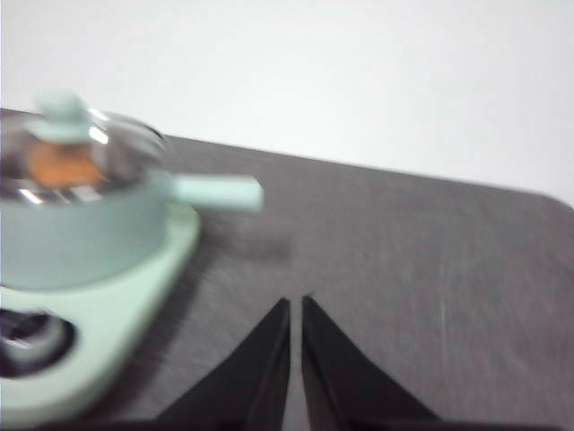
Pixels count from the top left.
Could you work out the distance between the lid at pixel column 76, row 148 and point column 145, row 87?

Around 43.0 cm, point to point.

Where in the image can you see the steamer?

column 82, row 224

